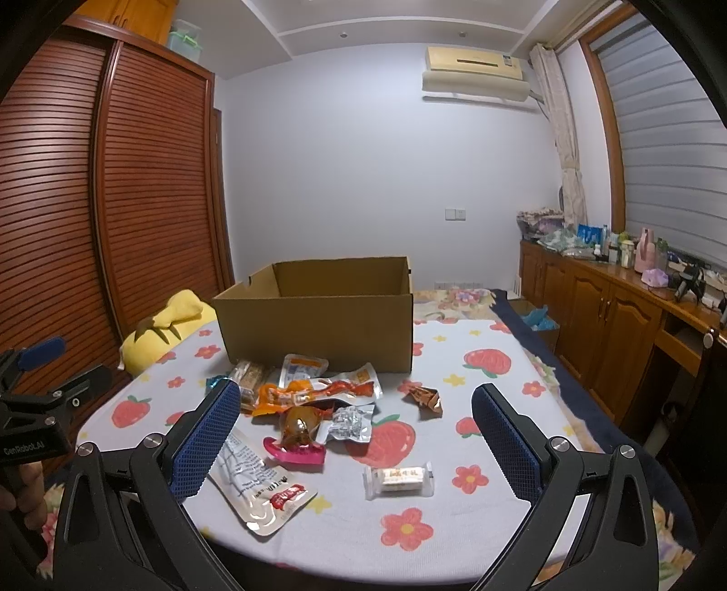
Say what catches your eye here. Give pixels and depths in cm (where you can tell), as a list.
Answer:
- open brown cardboard box [318,328]: 38.4 cm
- clear-wrapped white bar [400,478]
- table [455,537]
- orange pouch [284,396]: 32.8 cm
- crumpled copper-coloured wrapper [425,396]: 31.4 cm
- pink wrapper [298,437]: 25.7 cm

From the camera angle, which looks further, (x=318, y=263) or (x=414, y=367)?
(x=318, y=263)

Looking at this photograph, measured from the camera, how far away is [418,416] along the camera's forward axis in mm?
308

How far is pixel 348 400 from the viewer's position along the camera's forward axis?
324 millimetres

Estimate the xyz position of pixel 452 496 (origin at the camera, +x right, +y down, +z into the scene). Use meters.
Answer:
(0.087, 0.178, 0.198)

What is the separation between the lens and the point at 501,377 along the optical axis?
0.353m

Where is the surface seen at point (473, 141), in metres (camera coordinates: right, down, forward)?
(0.930, -1.263, 1.821)

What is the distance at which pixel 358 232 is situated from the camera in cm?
220.0

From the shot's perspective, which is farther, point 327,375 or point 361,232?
point 361,232

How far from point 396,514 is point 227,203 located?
8.536 feet

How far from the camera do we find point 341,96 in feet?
5.991

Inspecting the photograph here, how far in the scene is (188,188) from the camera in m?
1.074

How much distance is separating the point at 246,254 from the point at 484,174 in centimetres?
215.1

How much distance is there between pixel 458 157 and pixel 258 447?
7.417ft

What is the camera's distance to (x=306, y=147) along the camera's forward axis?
200.5 centimetres

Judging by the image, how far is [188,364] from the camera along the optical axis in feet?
1.444

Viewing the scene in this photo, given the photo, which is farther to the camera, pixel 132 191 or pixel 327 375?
pixel 132 191

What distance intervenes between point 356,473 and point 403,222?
2.080 meters
